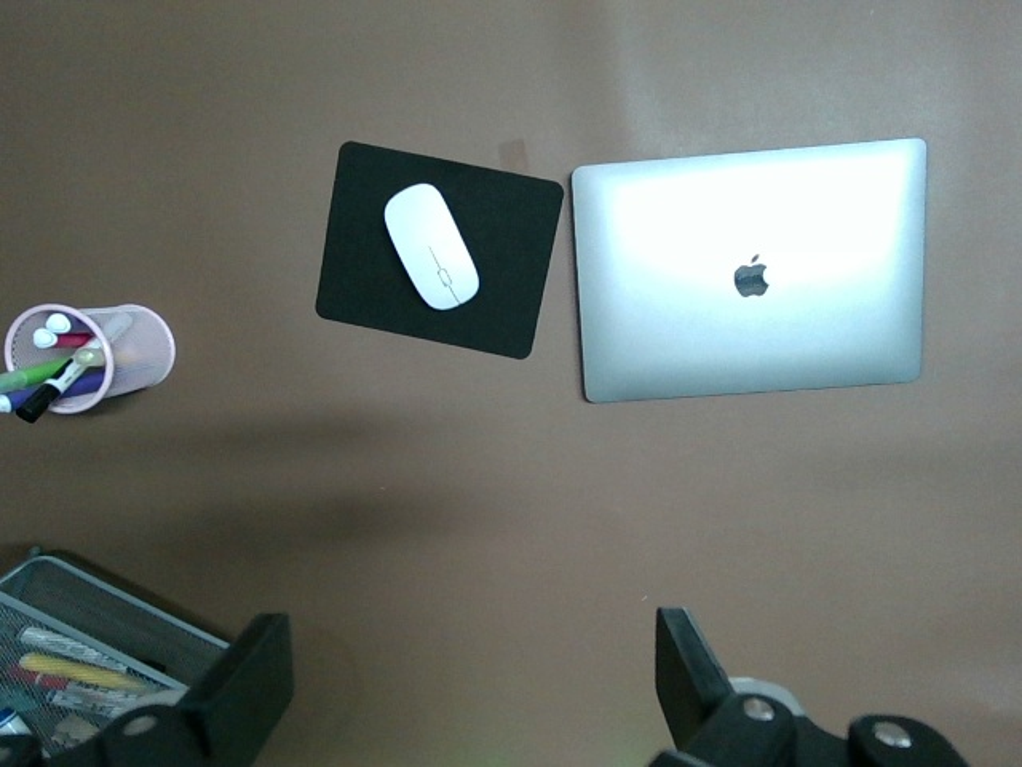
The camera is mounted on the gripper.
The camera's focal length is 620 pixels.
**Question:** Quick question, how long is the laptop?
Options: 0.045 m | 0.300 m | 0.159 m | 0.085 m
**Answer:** 0.300 m

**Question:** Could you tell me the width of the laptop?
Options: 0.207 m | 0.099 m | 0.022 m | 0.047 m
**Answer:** 0.207 m

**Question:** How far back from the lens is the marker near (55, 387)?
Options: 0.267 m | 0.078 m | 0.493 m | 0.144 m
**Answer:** 0.493 m

